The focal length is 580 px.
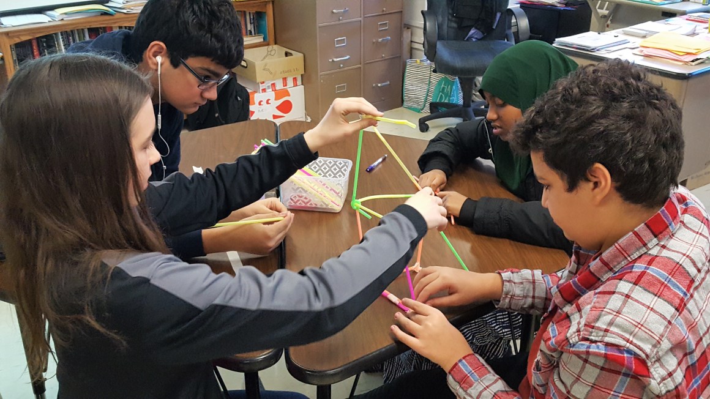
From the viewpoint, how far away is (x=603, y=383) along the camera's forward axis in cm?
83

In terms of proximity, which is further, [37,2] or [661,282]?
[37,2]

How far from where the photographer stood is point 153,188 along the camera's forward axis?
134 cm

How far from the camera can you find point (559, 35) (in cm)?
455

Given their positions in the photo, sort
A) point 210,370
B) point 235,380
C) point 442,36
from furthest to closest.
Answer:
point 442,36, point 235,380, point 210,370

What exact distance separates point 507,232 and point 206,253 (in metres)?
0.70

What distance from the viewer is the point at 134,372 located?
2.86 feet

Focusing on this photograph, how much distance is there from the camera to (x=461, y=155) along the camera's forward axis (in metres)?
1.79

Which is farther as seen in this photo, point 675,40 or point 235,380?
point 675,40

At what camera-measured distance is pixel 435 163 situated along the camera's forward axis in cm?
168

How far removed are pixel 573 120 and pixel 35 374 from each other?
3.40 ft

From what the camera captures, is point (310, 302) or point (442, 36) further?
point (442, 36)

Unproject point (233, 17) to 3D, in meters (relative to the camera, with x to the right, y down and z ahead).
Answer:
(-0.34, -0.50, 1.60)

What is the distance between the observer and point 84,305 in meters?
0.78

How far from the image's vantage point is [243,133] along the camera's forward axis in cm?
197

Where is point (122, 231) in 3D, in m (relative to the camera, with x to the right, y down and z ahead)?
(-0.35, 0.05, 0.87)

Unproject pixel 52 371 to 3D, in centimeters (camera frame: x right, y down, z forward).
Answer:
(-111, 63, 212)

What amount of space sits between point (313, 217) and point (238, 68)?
2776 mm

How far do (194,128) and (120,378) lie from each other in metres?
2.09

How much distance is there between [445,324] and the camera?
1.07m

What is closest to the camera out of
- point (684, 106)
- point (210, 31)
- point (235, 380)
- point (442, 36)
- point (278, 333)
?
point (278, 333)

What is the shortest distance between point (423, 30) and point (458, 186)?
239cm

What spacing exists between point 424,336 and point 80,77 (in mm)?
703
